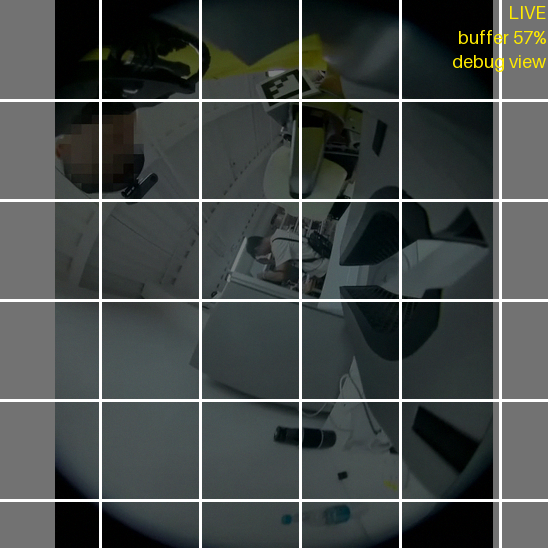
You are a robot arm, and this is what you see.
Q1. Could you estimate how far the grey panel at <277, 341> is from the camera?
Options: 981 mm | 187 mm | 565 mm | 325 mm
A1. 565 mm

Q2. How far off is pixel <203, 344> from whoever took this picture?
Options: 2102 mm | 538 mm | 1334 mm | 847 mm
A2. 538 mm

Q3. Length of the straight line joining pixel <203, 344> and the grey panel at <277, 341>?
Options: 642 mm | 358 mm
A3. 358 mm

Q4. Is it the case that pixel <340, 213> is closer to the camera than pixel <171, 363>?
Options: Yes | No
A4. No

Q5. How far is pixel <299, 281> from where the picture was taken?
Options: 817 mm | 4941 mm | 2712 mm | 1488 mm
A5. 2712 mm

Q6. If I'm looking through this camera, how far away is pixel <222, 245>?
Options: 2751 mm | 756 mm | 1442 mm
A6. 2751 mm

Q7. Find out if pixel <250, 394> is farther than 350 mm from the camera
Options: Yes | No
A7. Yes

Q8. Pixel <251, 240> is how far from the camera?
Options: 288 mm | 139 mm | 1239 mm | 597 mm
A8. 1239 mm

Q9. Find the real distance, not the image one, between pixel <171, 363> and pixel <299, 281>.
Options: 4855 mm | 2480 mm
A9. 2480 mm

